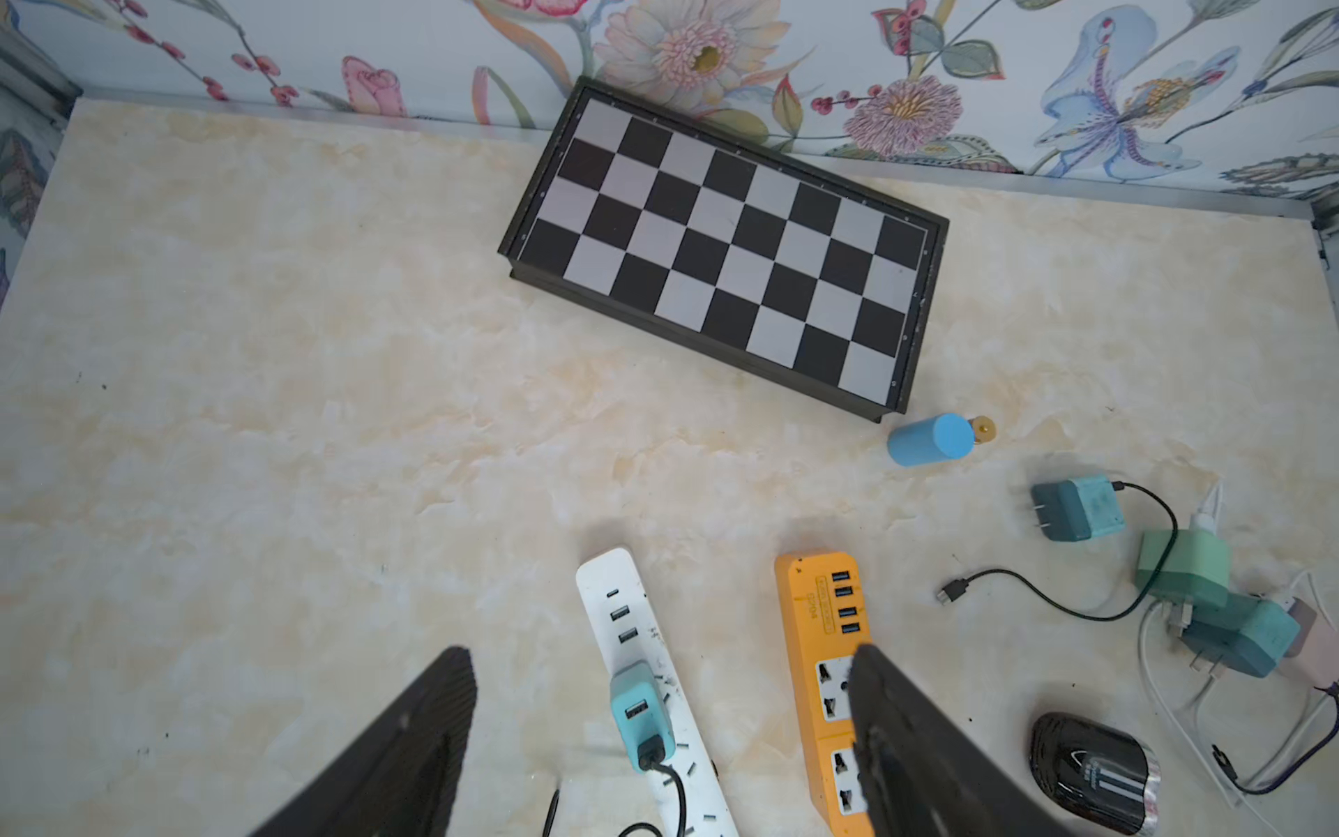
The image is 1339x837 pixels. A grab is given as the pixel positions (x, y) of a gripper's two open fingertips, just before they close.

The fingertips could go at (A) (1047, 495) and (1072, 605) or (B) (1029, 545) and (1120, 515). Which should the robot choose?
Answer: B

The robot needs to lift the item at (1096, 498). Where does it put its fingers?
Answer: [[1023, 468], [1110, 549]]

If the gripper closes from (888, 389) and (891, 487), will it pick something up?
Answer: No

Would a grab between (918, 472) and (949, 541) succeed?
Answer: No

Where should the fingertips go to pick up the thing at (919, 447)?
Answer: [[914, 407], [937, 478]]

